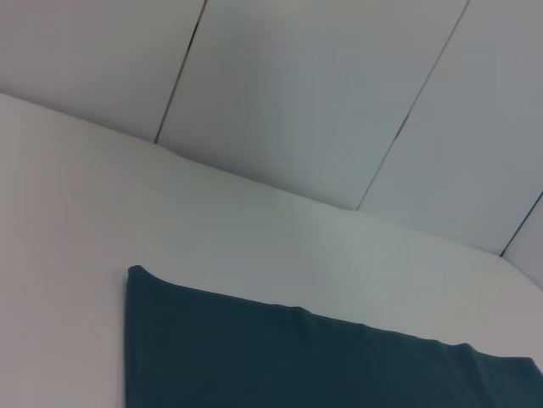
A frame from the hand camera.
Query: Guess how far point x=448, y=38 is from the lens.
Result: 87.6 centimetres
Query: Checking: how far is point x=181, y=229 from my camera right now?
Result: 61.4 centimetres
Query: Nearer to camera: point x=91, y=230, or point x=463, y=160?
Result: point x=91, y=230
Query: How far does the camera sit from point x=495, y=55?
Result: 91.0 centimetres
